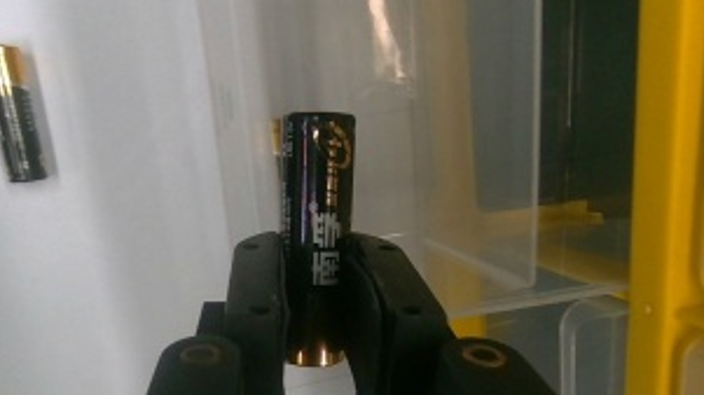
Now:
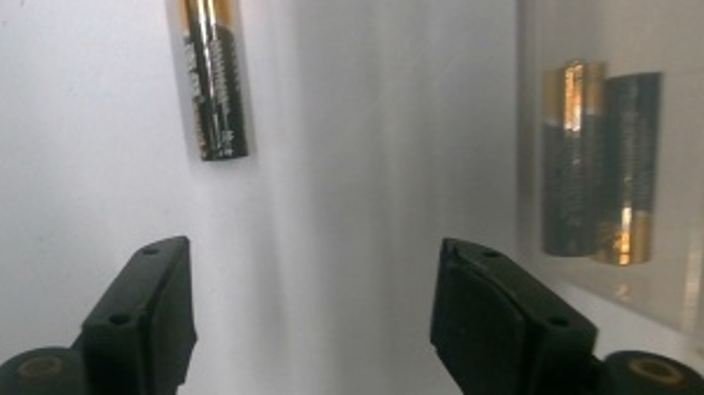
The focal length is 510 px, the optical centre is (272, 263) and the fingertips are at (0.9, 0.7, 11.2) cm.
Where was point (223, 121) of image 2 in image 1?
[21, 154]
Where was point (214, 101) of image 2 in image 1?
[12, 139]
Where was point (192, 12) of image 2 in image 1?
out of view
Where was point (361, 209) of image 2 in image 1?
[144, 216]
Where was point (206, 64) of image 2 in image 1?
[5, 112]
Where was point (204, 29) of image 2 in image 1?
[1, 87]
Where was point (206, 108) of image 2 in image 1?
[8, 144]
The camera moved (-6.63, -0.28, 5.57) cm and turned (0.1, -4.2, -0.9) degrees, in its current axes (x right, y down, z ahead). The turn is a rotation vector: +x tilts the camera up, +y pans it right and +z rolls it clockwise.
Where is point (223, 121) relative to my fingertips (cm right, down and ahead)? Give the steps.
Match in image 1: (21, 154)
Lens distortion: small
With the camera's turn undone = (21, 154) rotated by (-0.1, 4.2, 0.9) degrees = (68, 155)
Disparity in x = 68 − 223 = -155 px
Pixels from centre = 68 − 272 = -204 px
Depth = (focal length × move right − pixels from centre × move ahead) / disparity = (510 × (-6.63) − (-204) × 5.57) / (-155) = (-3381.3 − (-1136.28)) / (-155) = -2245.02 / (-155) = 14.5 cm
Right of the camera = (x − centre x) × depth / focal length = (223 − 272) × 14.5 / 510 = -1.4 cm
Down from the camera = (y − centre y) × depth / focal length = (121 − 263) × 14.5 / 510 = -4.0 cm
Offset = (right, down, depth) − fingertips = (-1.4, -4.0, 14.5) − (0.9, 0.7, 11.2) = (-2.3, -4.7, 3.3) cm
Would closing now pinch that exact spot? no
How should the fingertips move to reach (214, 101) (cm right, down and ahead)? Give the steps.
Match in image 1: (12, 139)
Lens distortion: small
With the camera's turn undone = (12, 139) rotated by (-0.1, 4.2, 0.9) degrees = (59, 140)
Disparity in x = 59 − 214 = -155 px
Pixels from centre = 59 − 272 = -213 px
Depth = (focal length × move right − pixels from centre × move ahead) / disparity = (510 × (-6.63) − (-213) × 5.57) / (-155) = (-3381.3 − (-1186.41)) / (-155) = -2194.89 / (-155) = 14.2 cm
Right of the camera = (x − centre x) × depth / focal length = (214 − 272) × 14.2 / 510 = -1.6 cm
Down from the camera = (y − centre y) × depth / focal length = (101 − 263) × 14.2 / 510 = -4.5 cm
Offset = (right, down, depth) − fingertips = (-1.6, -4.5, 14.2) − (0.9, 0.7, 11.2) = (-2.5, -5.2, 3.0) cm
Would closing now pinch that exact spot? no
